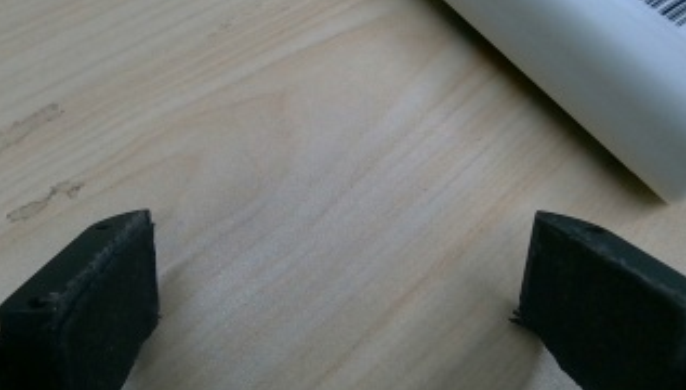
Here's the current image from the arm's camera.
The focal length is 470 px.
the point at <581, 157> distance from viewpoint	0.130 m
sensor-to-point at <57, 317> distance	0.056 m
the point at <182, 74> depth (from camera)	0.133 m
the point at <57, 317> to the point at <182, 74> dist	0.093 m
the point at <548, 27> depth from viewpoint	0.120 m
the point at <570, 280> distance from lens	0.081 m
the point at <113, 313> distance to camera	0.070 m
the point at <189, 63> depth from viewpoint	0.136 m
